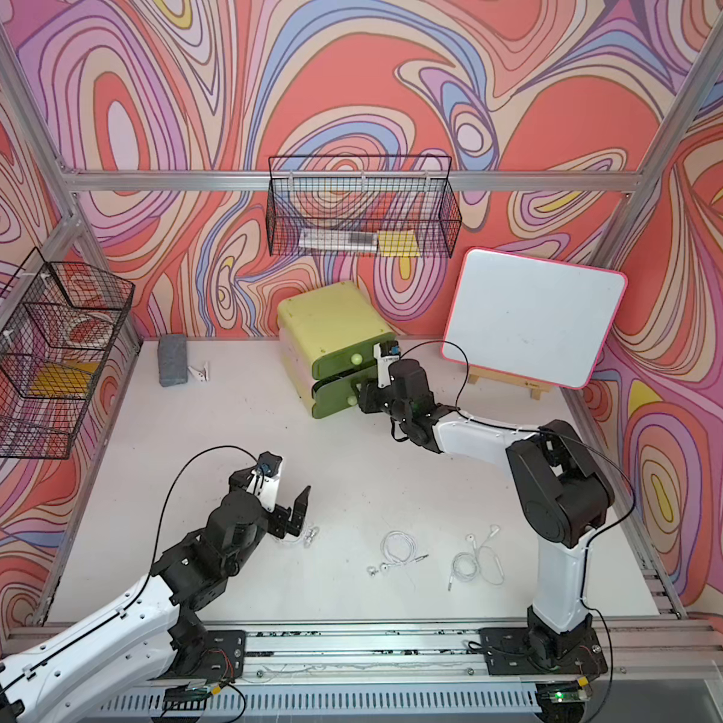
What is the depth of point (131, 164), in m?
0.899
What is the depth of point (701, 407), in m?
0.784
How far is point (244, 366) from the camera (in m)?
1.161
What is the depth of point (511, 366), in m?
1.090
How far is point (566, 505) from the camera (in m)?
0.525
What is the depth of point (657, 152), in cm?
85.0
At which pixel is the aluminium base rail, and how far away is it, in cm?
(365, 674), 74.1 cm
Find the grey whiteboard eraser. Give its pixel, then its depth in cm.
(173, 363), 113.7 cm
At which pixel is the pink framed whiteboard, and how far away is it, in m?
(546, 321), 1.073 m
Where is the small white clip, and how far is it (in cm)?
(203, 375), 111.6 cm
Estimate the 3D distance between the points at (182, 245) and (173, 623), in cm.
80.5
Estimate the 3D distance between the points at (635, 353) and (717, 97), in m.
0.466
